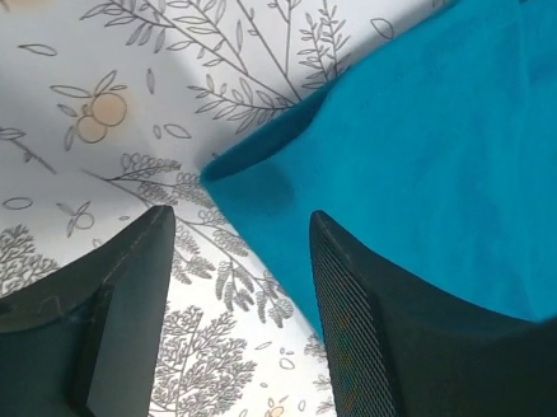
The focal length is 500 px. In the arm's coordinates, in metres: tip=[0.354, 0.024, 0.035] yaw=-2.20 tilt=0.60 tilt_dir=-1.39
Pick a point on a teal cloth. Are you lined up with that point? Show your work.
Teal cloth: pixel (485, 149)
Where the gripper would land if lowered straight down: (216, 195)
Gap right in the picture ≈ 0.117 m
Gap up in the picture ≈ -0.004 m
Picture right, in the arm's axes = (cos(yaw), sin(yaw)) = (cos(-2.20), sin(-2.20)) = (-0.589, -0.808)
Picture up, in the arm's axes = (-sin(yaw), cos(yaw)) = (0.808, -0.589)
Move = gap right × picture right + gap up × picture up = 0.117 × (-0.589, -0.808) + (-0.004) × (0.808, -0.589) = (-0.072, -0.092) m
New position = tip + move = (0.354, 0.024) + (-0.072, -0.092) = (0.282, -0.068) m
Distance to move = √((-0.072)² + (-0.092)²) = 0.117 m
Lined up (within 0.02 m)? 0.117 ≥ 0.02, so no
